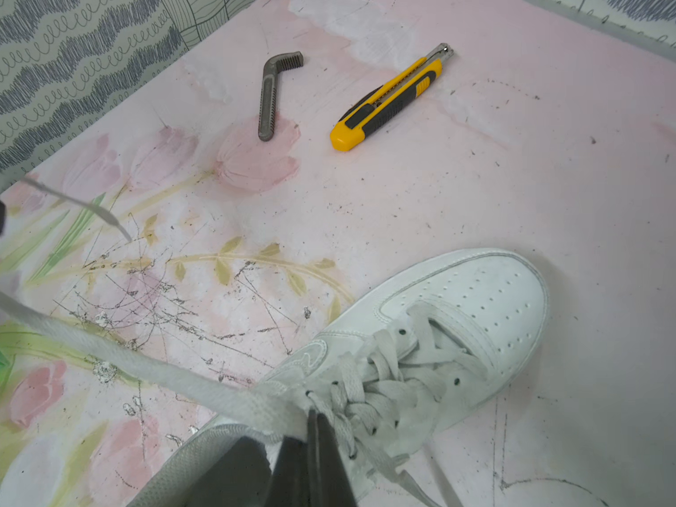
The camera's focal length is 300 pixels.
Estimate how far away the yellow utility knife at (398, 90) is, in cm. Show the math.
Real size ≈ 15.9 cm
Edges: (332, 143), (452, 49)
Size in the image = √((452 − 332)² + (143 − 49)²) = 152 px
Depth = focal length × real size / size in the image = 300 × 15.9 / 152 = 31.4 cm
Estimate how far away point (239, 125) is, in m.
0.37
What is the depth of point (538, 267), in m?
0.23
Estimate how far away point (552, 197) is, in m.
0.25
